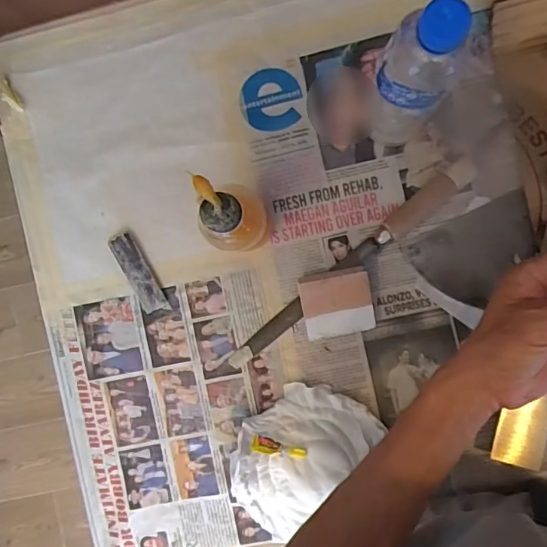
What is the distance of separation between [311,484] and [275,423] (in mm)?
70

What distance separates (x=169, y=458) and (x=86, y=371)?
0.135 m

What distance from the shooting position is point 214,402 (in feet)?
1.728

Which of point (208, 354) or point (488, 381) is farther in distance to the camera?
point (208, 354)

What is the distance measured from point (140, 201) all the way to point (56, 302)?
150 mm

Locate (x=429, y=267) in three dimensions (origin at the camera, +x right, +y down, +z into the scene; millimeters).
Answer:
(164, -6, 503)

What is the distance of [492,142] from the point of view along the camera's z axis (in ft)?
1.616

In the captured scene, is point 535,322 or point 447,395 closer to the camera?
point 535,322

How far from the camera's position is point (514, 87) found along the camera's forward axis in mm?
485

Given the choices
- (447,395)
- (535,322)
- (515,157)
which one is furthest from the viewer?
(515,157)

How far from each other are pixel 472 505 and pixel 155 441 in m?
0.328

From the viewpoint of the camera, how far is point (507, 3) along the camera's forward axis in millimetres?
473

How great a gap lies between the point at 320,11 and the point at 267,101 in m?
0.111

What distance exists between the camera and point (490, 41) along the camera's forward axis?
48.8cm

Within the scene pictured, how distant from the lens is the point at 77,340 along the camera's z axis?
1.775ft

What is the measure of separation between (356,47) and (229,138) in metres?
0.167

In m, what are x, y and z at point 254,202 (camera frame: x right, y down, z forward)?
(-0.016, -0.060, 0.406)

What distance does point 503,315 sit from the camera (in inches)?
12.53

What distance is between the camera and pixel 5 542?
1403 mm

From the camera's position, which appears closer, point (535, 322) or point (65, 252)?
point (535, 322)

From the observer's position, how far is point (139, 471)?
1.753 feet

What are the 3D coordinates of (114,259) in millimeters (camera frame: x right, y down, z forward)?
(-176, -15, 531)

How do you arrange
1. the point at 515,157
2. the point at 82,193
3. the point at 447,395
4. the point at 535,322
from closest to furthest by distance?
the point at 535,322 → the point at 447,395 → the point at 515,157 → the point at 82,193
